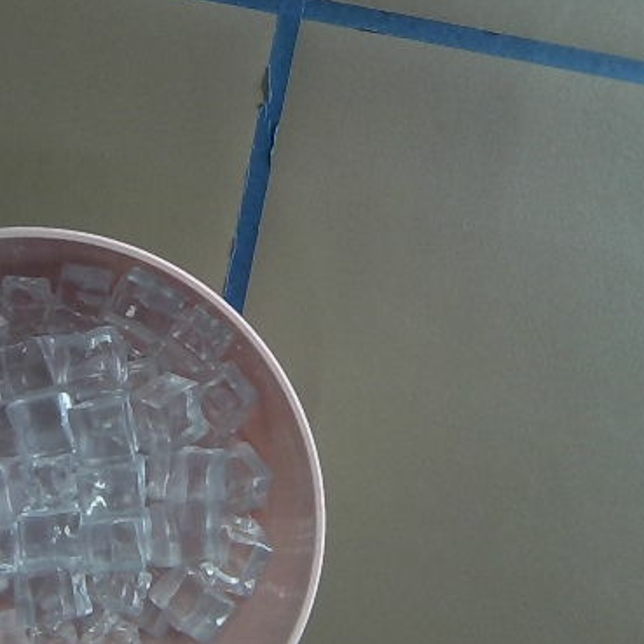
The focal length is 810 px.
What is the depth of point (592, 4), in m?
0.360
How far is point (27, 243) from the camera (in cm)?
28.5
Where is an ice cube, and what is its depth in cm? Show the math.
Location: (191, 602)
Opposite edges: (161, 576), (220, 629)
Size in pixels = √((220 - 161)² + (629 - 576)²) = 79 px
Physical size ≈ 3.3 cm
Distance = focal length × physical size / size in pixels = 810 × 3.3 / 79 = 33.8 cm
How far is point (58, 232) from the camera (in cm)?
27.2
